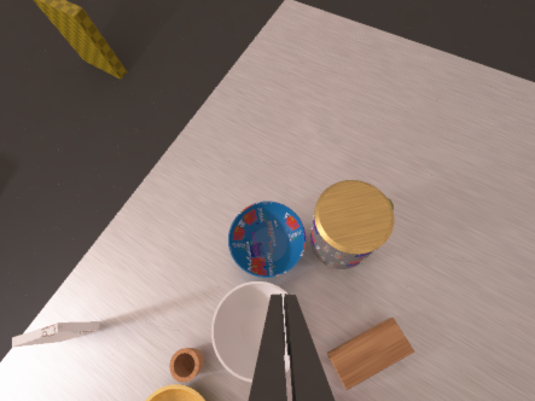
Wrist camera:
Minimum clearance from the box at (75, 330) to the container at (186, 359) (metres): 0.111
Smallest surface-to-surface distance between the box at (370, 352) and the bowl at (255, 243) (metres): 0.097
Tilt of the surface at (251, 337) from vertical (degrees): 89
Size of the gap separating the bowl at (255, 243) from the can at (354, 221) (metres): 0.006
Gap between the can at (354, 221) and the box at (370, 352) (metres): 0.067
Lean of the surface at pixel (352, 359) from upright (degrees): 90
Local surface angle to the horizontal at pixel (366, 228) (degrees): 0
